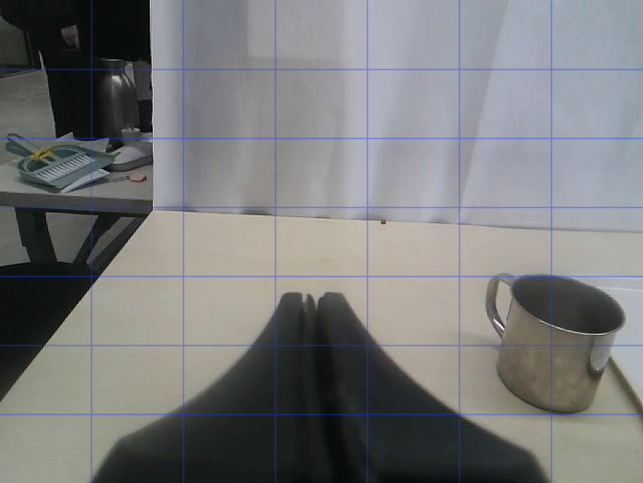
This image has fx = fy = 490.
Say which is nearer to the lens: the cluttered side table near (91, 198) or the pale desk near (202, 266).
the pale desk
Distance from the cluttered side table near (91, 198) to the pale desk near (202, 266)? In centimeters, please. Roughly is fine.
32 centimetres
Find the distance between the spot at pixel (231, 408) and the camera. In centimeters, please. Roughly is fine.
7 centimetres
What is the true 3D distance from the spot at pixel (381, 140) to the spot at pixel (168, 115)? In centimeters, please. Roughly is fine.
28 centimetres
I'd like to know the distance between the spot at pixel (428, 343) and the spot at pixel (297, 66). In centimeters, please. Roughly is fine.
36 centimetres
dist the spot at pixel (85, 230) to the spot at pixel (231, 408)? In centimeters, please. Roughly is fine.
113 centimetres
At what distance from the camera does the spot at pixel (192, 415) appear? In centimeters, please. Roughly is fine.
6 centimetres
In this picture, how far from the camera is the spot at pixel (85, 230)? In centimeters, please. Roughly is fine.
108 centimetres
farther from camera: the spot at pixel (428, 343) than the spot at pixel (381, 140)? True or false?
false
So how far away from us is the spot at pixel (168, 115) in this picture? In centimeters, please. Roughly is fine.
65 centimetres
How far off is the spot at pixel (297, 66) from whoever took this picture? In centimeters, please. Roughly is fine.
61 centimetres
